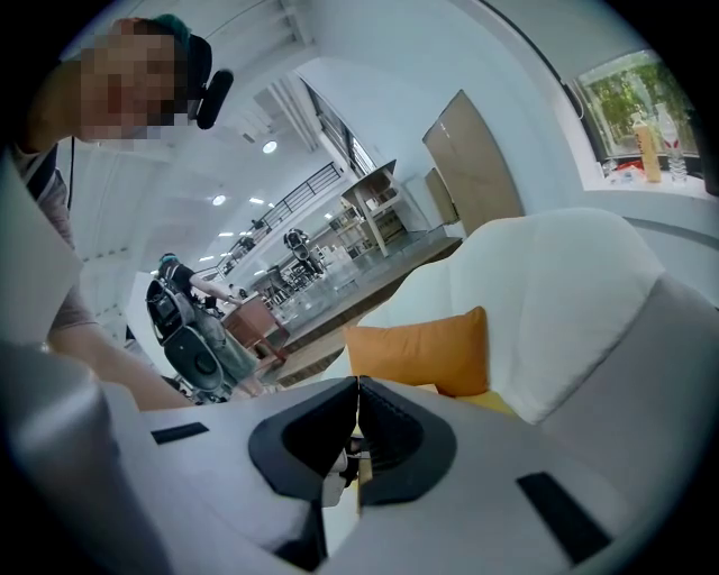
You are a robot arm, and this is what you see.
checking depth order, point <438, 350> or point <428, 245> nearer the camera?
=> Point <438, 350>
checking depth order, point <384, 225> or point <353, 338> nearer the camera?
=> Point <353, 338>
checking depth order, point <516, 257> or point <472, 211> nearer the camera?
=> Point <516, 257>
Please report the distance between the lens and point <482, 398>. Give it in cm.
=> ~28.5 centimeters
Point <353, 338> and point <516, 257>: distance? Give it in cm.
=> ~43.2 centimeters
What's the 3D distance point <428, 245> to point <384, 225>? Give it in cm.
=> ~122.2 centimeters
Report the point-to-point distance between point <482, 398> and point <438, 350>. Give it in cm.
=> ~14.9 centimeters
